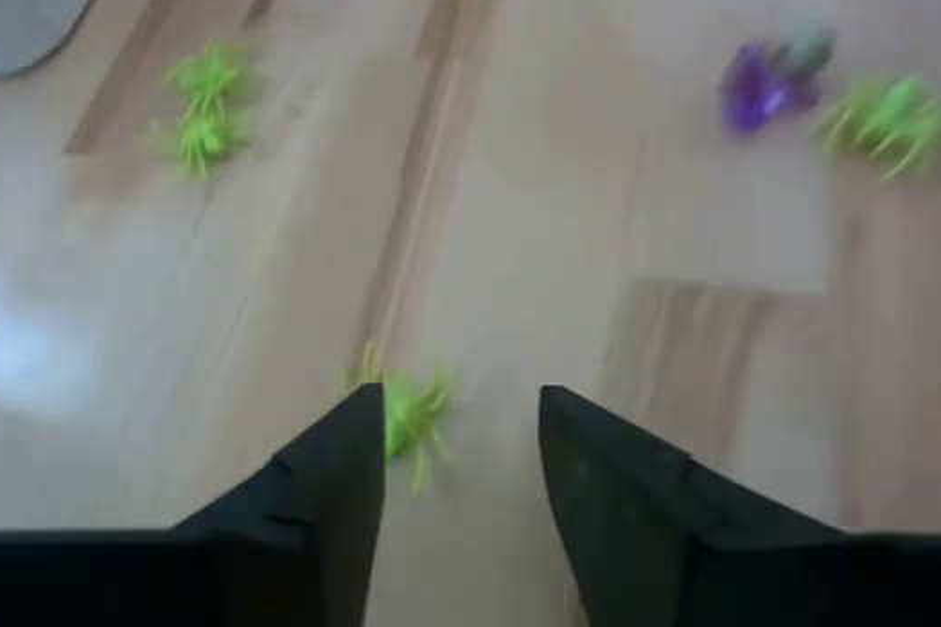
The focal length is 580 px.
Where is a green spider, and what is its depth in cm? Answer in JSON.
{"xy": [886, 121], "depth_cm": 13.7}
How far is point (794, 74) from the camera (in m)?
0.146
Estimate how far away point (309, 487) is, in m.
0.067
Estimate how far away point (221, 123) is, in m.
0.178
